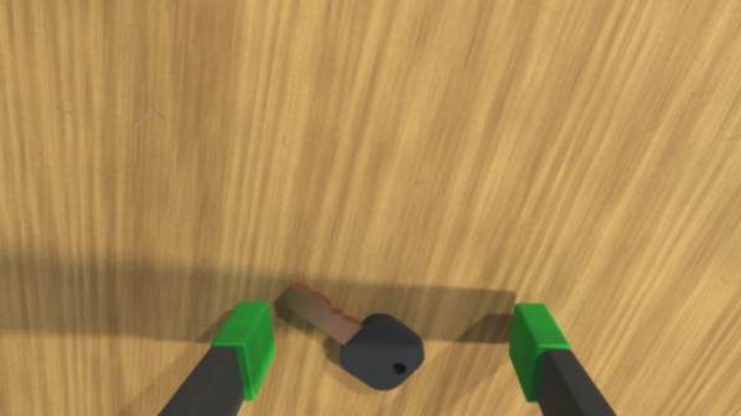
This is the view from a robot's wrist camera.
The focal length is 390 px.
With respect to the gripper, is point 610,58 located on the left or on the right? right
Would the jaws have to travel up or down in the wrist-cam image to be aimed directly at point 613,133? up
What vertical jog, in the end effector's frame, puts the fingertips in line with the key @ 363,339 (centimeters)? down: 0.3
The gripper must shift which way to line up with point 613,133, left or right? right
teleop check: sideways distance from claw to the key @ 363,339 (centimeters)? left: 0.7
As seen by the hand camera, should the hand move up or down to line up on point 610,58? up
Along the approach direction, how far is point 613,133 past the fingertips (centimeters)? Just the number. 0.5
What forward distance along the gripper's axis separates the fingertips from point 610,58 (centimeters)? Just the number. 0.5
